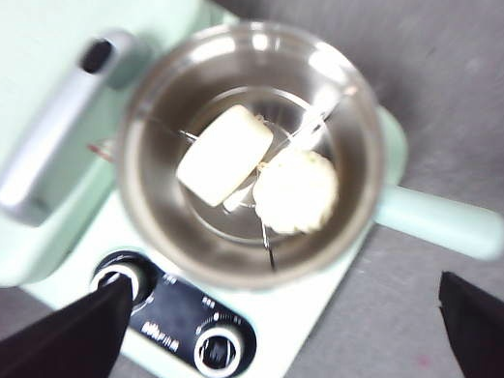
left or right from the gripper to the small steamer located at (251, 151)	Left.
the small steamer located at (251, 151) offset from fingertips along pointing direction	6 in.
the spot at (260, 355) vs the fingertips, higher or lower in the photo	Lower.
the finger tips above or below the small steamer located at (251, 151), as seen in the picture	Below.
